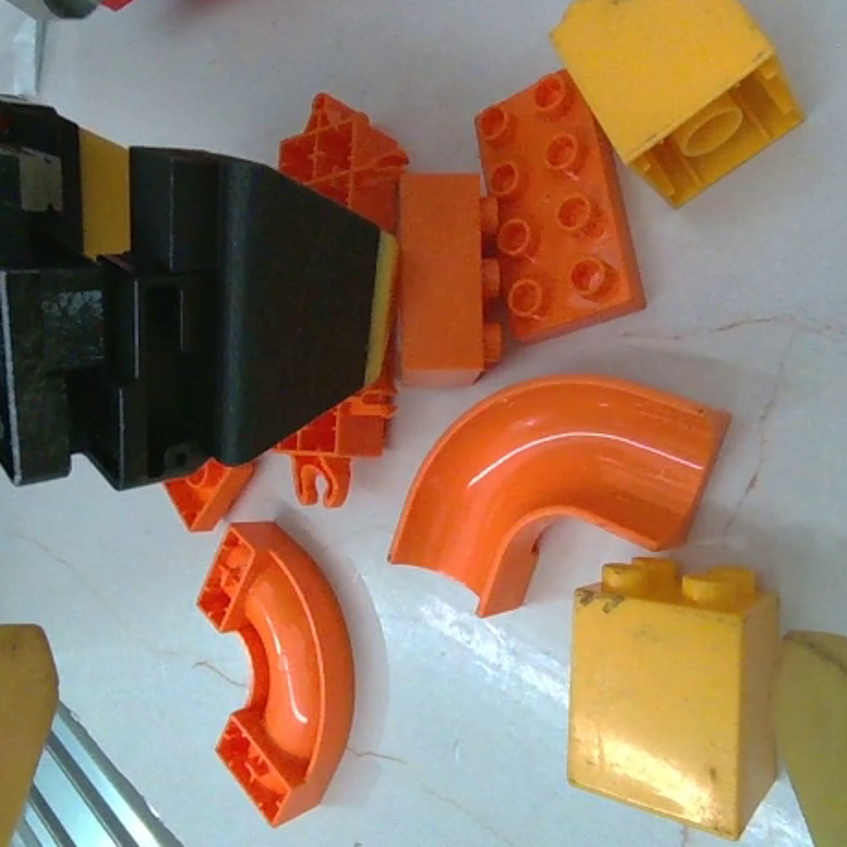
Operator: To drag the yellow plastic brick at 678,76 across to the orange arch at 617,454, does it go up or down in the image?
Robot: Down.
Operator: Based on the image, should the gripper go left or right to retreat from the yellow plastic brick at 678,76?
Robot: Left.
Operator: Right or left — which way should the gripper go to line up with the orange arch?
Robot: Right.
